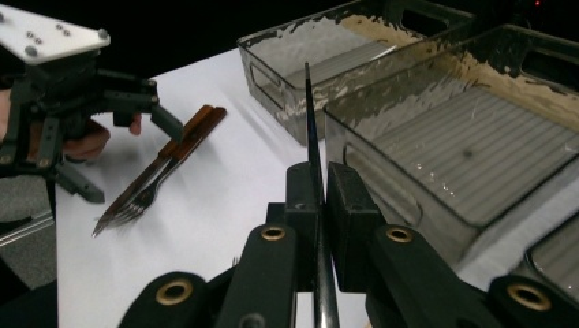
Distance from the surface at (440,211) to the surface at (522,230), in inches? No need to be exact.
5 in
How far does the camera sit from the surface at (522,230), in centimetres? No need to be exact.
24 cm
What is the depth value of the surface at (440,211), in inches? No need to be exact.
7 in
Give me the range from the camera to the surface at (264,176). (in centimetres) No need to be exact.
31 cm
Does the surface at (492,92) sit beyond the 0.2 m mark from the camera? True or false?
true
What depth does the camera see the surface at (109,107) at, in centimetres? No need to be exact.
28 cm
